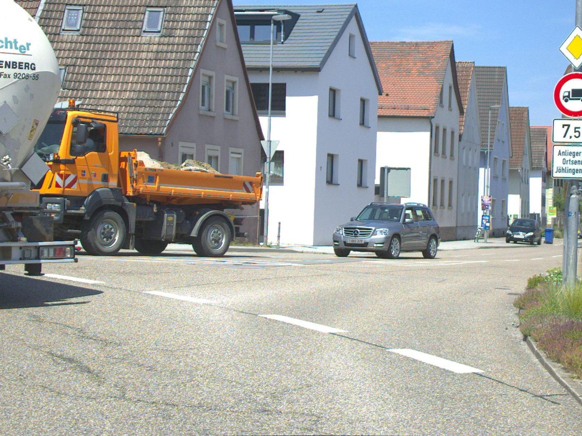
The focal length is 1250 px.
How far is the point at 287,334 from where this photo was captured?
1279 cm

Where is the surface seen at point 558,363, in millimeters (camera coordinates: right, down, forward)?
(2369, 1282, 10997)

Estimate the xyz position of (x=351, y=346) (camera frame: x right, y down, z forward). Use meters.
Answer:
(0.59, 1.23, 12.03)

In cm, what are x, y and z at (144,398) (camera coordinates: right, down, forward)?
(-106, 129, 901)

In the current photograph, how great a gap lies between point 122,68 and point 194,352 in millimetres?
28858

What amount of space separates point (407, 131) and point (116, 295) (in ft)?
171

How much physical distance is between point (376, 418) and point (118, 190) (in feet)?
58.8

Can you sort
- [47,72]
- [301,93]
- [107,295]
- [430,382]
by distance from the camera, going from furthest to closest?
[301,93], [107,295], [47,72], [430,382]

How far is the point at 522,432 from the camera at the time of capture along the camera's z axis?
7903 mm

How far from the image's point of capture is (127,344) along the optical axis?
38.9ft

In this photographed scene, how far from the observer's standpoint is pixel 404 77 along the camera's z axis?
69.0 metres

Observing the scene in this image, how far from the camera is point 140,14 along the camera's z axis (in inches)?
1601

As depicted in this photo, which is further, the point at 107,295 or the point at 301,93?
the point at 301,93

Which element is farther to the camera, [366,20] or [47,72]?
[366,20]

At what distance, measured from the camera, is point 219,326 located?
13292 millimetres

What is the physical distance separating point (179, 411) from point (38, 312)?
609 centimetres

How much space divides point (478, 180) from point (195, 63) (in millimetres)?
41459

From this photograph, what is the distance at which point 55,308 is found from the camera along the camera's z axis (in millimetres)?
14719

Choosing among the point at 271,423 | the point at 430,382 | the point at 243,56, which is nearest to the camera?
the point at 271,423

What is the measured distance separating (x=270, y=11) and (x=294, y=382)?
4177 cm

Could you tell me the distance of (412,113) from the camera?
220ft

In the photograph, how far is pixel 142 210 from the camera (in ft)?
86.2

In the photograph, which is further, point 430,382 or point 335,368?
point 335,368
